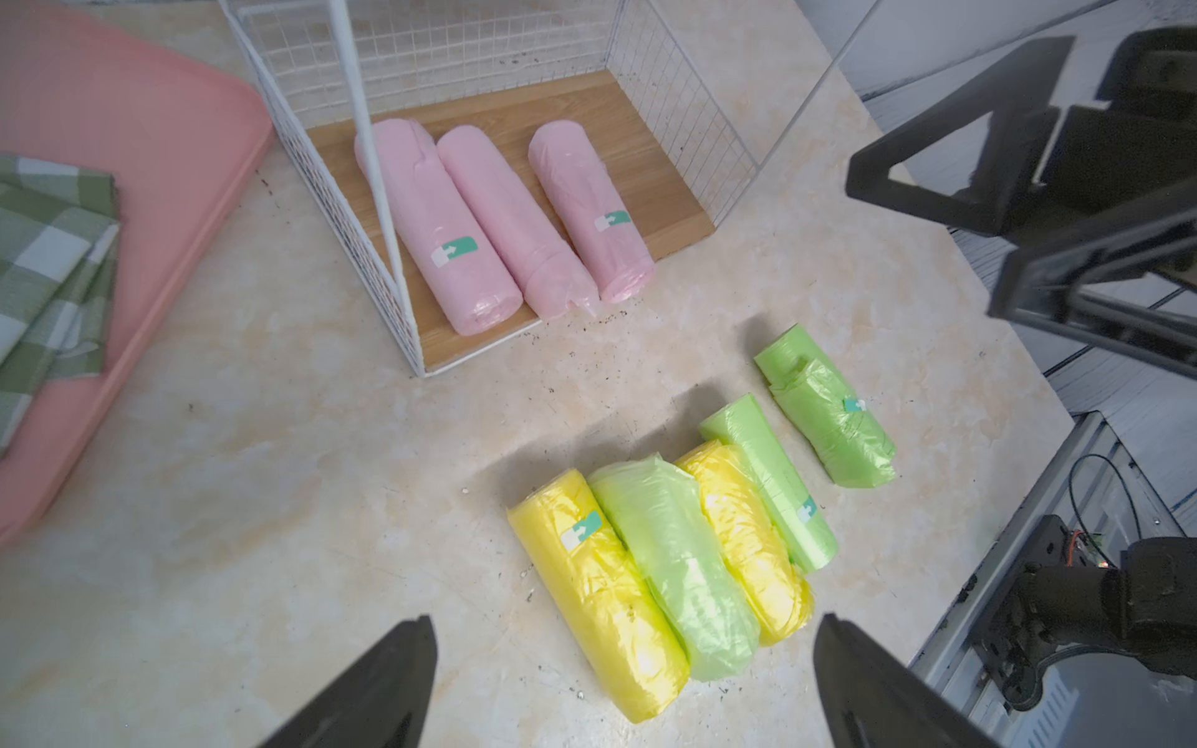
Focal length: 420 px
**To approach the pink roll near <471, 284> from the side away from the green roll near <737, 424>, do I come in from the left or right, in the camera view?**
left

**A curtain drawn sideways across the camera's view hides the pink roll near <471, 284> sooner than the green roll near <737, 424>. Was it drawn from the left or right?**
left

